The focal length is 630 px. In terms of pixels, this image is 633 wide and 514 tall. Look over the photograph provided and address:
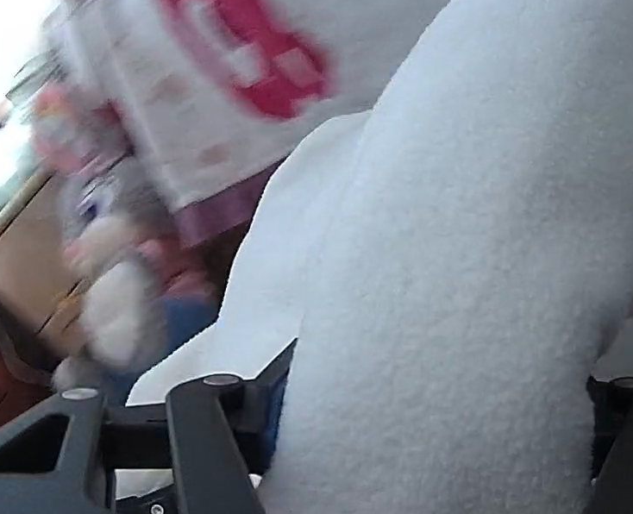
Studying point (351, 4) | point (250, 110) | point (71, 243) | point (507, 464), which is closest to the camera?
point (507, 464)

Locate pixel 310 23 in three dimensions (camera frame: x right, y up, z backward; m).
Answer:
(-0.009, 0.193, -0.512)

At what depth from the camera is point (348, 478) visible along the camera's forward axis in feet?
0.327

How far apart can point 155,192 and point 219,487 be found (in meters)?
0.833

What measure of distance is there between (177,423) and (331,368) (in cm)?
2.9

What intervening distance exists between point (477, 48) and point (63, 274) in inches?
39.08

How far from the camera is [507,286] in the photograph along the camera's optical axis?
3.99 inches

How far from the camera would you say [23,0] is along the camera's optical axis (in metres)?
1.158

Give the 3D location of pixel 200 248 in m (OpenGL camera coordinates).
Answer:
(-0.164, 0.010, -0.900)

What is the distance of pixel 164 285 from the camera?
0.813 metres

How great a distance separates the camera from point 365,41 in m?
0.482

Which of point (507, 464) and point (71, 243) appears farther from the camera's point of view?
point (71, 243)

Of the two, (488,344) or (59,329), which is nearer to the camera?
(488,344)

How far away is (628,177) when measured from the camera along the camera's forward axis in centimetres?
10.5

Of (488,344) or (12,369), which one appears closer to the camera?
(488,344)

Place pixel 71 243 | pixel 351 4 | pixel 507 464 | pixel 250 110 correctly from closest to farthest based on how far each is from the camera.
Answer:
pixel 507 464, pixel 351 4, pixel 250 110, pixel 71 243

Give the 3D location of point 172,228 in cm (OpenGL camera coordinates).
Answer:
(-19.7, 3.6, -86.4)

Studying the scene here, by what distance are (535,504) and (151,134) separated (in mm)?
773

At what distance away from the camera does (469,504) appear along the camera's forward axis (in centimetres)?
9.4

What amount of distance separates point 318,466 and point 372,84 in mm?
450

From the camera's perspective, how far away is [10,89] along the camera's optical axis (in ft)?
3.946

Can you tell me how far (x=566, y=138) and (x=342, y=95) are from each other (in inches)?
18.26

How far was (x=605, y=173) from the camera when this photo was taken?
0.105 m
